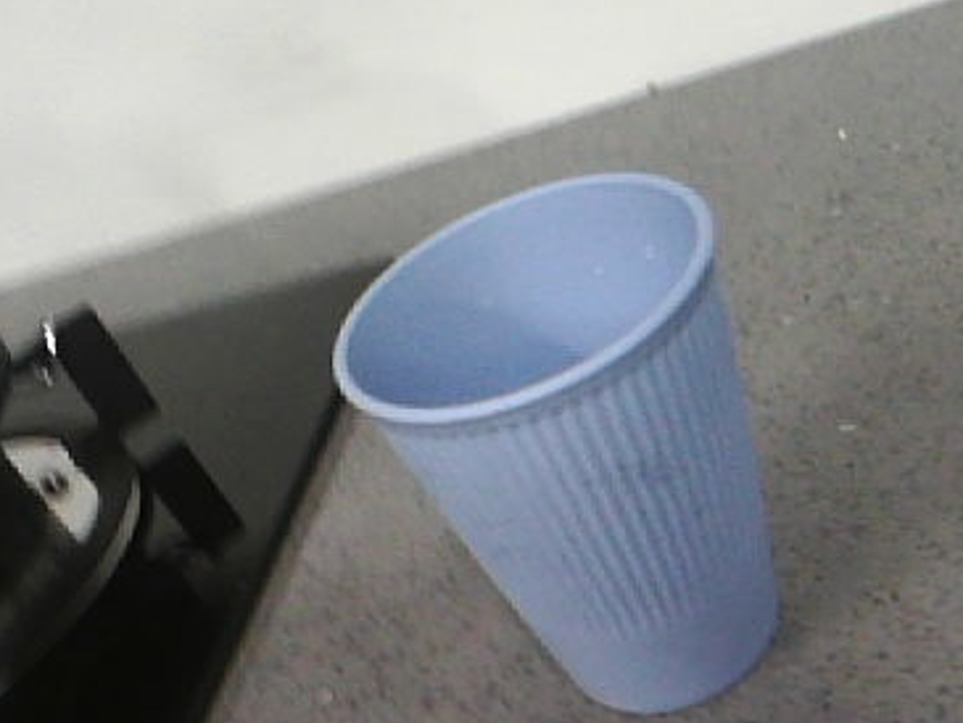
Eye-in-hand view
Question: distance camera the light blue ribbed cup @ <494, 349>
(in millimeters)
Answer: 296 millimeters

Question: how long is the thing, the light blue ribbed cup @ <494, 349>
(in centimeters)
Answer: 11.8 centimeters

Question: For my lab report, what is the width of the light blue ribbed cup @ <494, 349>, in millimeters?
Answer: 68 millimeters

